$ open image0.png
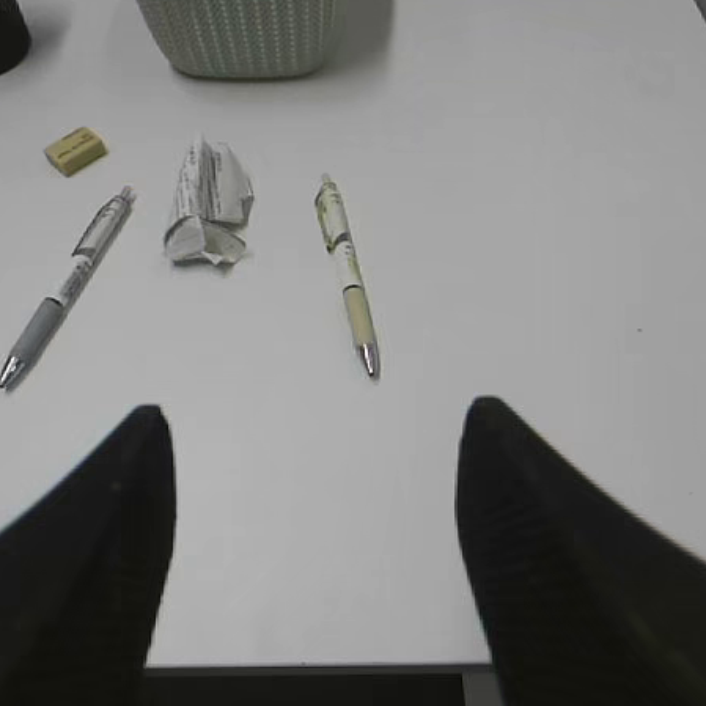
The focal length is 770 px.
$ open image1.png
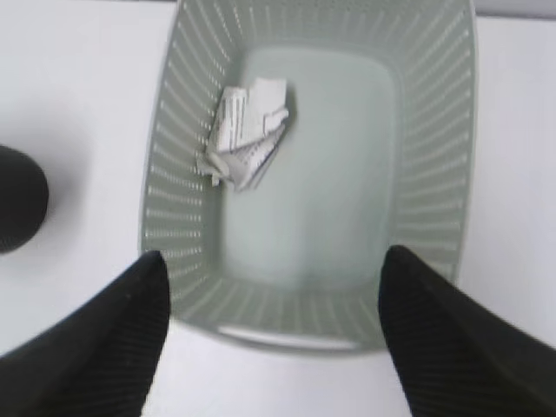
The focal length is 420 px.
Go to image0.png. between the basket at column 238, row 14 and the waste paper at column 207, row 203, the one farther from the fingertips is the basket.
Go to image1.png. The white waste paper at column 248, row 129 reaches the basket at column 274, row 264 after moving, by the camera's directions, 0.02 metres to the right, 0.09 metres down and 0.00 metres forward.
